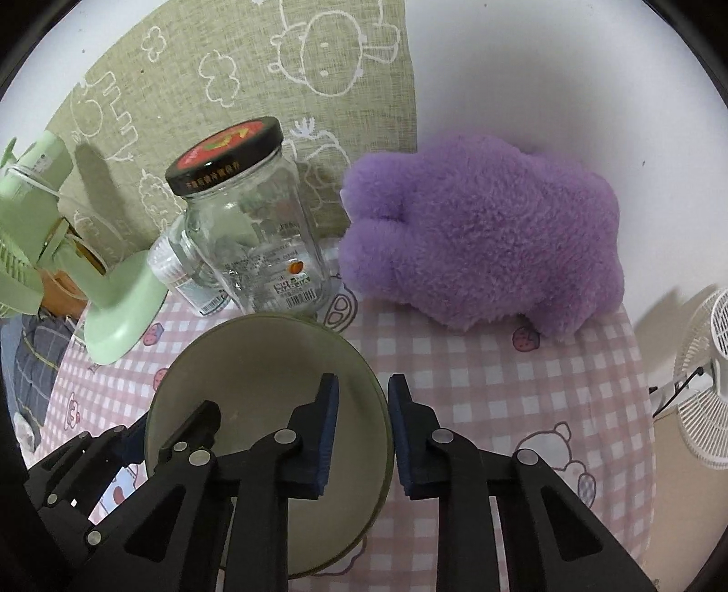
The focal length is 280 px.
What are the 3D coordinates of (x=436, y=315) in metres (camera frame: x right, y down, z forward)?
(0.051, 0.003, 0.185)

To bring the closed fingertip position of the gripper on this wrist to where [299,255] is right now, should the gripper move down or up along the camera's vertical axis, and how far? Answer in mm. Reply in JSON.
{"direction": "up", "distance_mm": 71}

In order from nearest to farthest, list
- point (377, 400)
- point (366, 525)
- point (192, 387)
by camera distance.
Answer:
point (366, 525), point (377, 400), point (192, 387)

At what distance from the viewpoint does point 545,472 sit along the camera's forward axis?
0.056m

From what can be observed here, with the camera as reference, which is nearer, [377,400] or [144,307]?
[377,400]

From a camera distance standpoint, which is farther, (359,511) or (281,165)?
(281,165)

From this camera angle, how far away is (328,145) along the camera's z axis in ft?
0.649

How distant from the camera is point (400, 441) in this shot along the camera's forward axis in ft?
0.266

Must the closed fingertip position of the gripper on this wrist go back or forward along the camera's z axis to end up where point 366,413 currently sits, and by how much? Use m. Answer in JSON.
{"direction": "back", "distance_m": 0.021}

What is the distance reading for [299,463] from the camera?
0.069m

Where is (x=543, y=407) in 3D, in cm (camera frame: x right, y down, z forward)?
(12.2, 6.4, 15.2)

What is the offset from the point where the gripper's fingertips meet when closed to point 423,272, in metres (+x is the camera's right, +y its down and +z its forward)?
(0.037, -0.061, 0.040)

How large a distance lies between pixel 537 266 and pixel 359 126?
0.529 feet

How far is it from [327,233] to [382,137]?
0.375 feet

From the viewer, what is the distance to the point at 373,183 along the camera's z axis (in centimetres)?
18.0

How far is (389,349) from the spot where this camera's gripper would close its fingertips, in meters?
0.069

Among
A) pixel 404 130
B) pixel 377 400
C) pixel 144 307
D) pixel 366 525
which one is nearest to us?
pixel 366 525

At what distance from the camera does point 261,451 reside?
6.9 centimetres

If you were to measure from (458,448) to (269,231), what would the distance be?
0.469 ft

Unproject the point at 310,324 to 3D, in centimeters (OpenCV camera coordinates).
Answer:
(-2.4, 0.6, 13.0)

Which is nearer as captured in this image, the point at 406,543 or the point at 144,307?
the point at 406,543

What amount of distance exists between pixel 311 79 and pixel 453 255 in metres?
0.163

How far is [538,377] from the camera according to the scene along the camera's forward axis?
0.539ft

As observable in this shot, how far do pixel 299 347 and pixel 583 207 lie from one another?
18.9 centimetres

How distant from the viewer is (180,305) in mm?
252

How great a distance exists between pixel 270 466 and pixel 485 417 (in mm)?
142

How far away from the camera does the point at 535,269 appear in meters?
0.143
